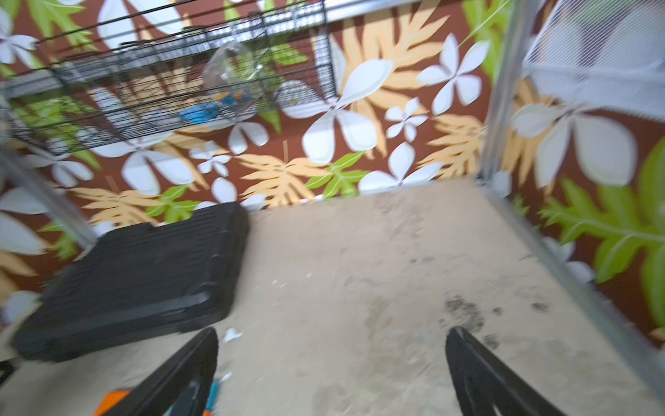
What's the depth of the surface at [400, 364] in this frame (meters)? Somewhere near 0.327 meters.
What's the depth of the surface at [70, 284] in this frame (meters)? Somewhere near 0.467 meters.
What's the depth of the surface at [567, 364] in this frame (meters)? Somewhere near 0.293 meters.
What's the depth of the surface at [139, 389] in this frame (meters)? Somewhere near 0.064 meters.
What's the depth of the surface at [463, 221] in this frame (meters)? Somewhere near 0.501 meters.
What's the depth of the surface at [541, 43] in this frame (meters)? Somewhere near 0.422 meters.
